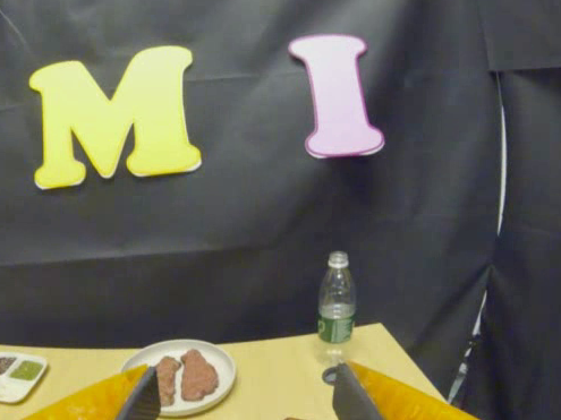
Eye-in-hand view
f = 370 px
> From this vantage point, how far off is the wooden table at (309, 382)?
The camera is separated from the wooden table at (309, 382) by 0.536 m.
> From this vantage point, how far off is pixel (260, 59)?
The camera is separated from pixel (260, 59) by 0.749 m.
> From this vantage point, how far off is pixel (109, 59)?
The camera is separated from pixel (109, 59) by 0.672 m.
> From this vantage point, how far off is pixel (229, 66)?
The camera is separated from pixel (229, 66) by 0.738 m.
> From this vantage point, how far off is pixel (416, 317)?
The camera is separated from pixel (416, 317) by 0.867 m.
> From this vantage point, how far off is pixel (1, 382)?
The camera is separated from pixel (1, 382) by 0.452 m.
